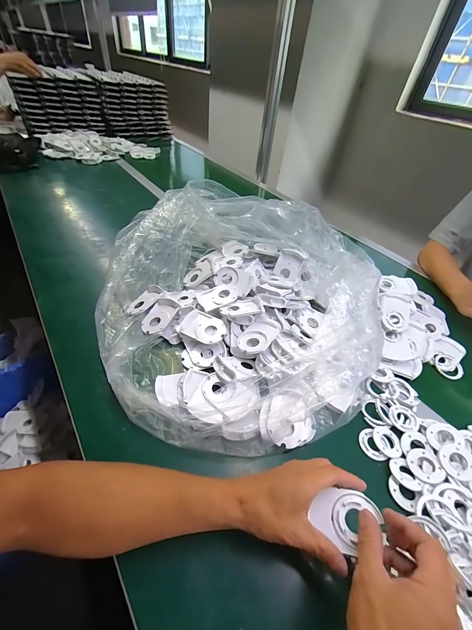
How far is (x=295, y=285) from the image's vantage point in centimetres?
57.0

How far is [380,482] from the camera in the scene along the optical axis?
36.5cm

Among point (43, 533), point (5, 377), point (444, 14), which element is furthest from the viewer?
point (444, 14)

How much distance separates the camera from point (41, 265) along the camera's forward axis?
0.643 meters

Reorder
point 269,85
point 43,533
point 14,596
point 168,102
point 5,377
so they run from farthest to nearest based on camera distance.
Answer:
1. point 168,102
2. point 269,85
3. point 5,377
4. point 14,596
5. point 43,533

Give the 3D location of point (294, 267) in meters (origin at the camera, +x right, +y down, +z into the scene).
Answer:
(0.136, -0.110, 0.622)

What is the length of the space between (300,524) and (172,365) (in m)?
0.294

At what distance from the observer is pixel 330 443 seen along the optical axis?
0.420m

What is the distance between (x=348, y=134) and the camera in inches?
64.93

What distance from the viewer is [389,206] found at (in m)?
2.059

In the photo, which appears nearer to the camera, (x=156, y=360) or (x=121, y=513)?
(x=121, y=513)

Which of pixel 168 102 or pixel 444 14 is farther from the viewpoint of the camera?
pixel 168 102

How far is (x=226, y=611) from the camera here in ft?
0.861

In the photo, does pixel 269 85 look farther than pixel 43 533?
Yes

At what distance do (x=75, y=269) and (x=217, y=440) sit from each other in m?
0.529

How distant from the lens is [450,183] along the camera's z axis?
1.799 m

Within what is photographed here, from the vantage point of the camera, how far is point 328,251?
25.33 inches

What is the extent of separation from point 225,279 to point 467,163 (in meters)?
2.052

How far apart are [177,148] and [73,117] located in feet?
1.926

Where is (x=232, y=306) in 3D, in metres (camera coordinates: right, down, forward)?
(-0.006, -0.017, 0.525)

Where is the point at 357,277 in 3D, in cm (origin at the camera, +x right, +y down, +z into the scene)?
(22.9, -7.1, 49.7)

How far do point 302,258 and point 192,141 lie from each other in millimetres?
1841

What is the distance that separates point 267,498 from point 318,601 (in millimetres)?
142
